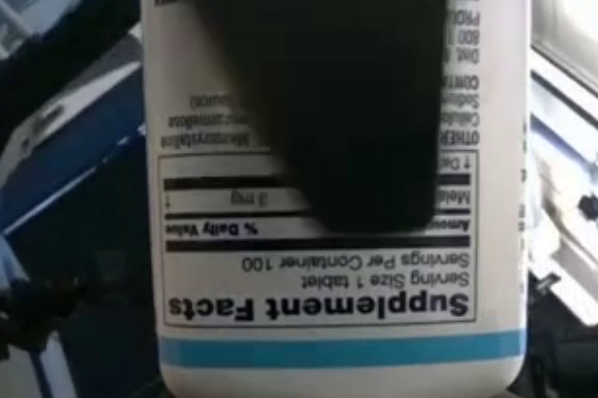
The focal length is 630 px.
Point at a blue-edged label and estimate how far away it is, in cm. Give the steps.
Location: (501, 344)
Edge pixels: (160, 355), (525, 347)
Size in the image = √((525 − 160)² + (355 − 347)²) = 365 px
Real size ≈ 4.8 cm
Depth = focal length × real size / size in the image = 630 × 4.8 / 365 = 8.3 cm
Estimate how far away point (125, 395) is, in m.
2.415
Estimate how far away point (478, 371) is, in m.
0.080
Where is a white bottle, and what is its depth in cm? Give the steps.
Location: (334, 336)
Edge pixels: (154, 259), (521, 259)
Size in the image = 521 − 154 = 367 px
Real size ≈ 4.8 cm
Depth = focal length × real size / size in the image = 630 × 4.8 / 367 = 8.2 cm
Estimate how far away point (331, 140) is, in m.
0.075
